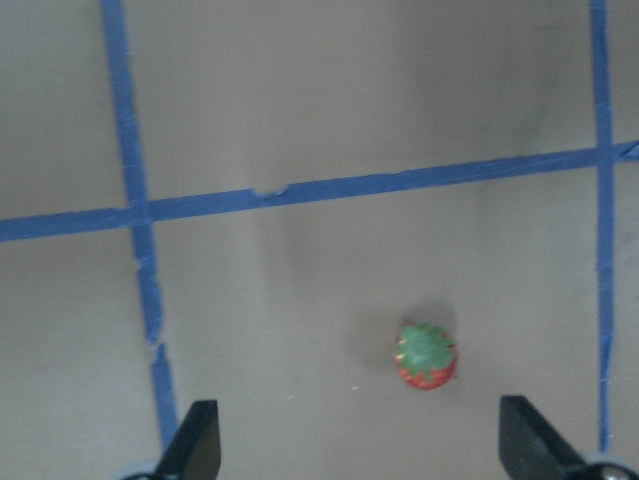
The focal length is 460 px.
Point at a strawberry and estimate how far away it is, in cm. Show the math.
Position in the image: (424, 349)
Endpoints: (425, 324), (425, 389)
Size in the image = 389 - 324 = 65 px
Real size: about 3.1 cm
Distance = focal length * real size / size in the image = 460 * 3.1 / 65 = 21.9 cm
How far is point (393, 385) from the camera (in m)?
0.248
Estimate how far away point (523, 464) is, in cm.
12.9
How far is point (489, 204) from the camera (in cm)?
24.4
